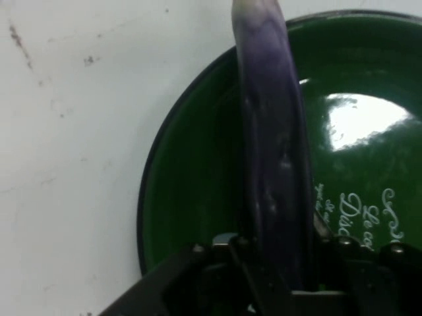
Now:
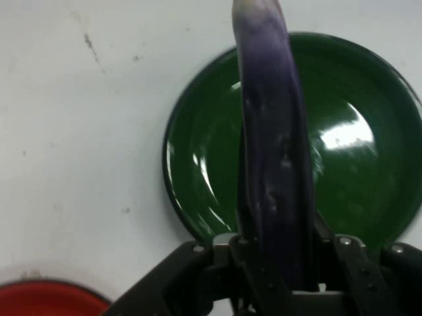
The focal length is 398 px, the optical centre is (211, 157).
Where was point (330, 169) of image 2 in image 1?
[410, 242]
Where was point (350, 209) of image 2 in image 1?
out of view
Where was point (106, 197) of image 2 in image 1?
[55, 294]
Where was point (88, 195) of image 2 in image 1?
[28, 291]
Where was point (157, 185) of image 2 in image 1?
[135, 274]
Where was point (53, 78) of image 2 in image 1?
out of view
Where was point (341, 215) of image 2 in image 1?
out of view
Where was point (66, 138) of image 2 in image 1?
out of view
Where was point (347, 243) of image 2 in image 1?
on the gripper
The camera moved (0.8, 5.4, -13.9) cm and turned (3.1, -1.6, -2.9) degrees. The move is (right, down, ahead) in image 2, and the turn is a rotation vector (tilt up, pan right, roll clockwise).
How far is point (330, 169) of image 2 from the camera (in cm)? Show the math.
Same point in image 1: (410, 242)
Lens distortion: small
With the camera's turn undone = (410, 242) rotated by (-3.1, 1.6, 2.9) degrees = (422, 277)
Parallax in y = 277 − 169 = 108 px
Pixels from centre = 277 − 157 = 120 px
Depth = (focal length × move down − pixels from centre × move ahead) / parallax = (398 × 5.4 − 120 × (-13.9)) / 108 = (2149.2 − (-1668)) / 108 = 3817.2 / 108 = 35.3 cm
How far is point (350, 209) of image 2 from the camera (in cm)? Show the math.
Same point in image 1: out of view, so can't triangulate
Estimated depth ≈ 34.3 cm
